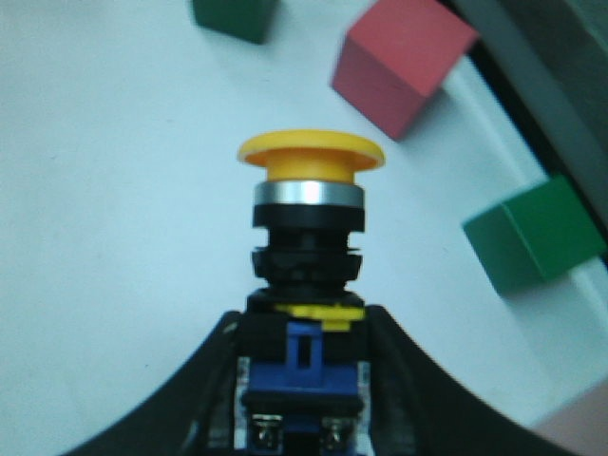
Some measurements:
Which has the larger distance to the camera, the spot at (76, 160) or the spot at (385, 370)? spot at (76, 160)
More than 100 mm between the camera and the spot at (94, 175)? Reply YES or NO. YES
What distance separates the spot at (453, 197) from the camera (millimetres)? Digits only. 295
